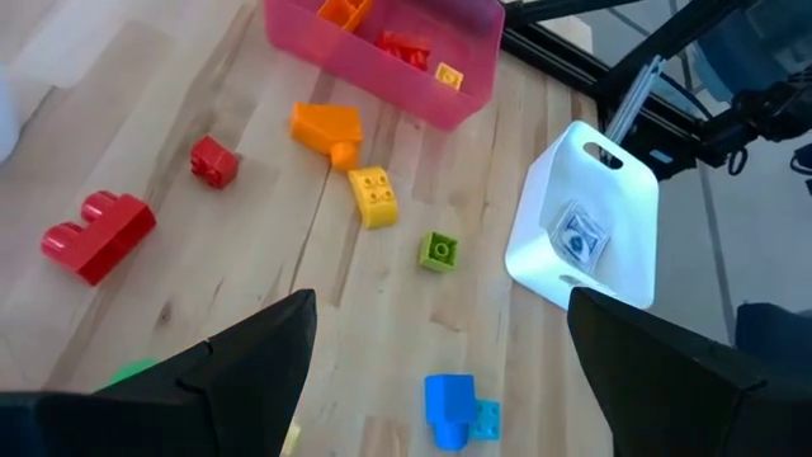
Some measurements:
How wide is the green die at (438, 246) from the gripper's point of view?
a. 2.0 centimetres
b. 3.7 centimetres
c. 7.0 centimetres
b

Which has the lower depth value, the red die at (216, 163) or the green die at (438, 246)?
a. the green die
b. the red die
b

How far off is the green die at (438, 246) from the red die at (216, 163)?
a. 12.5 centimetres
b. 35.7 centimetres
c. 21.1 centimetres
c

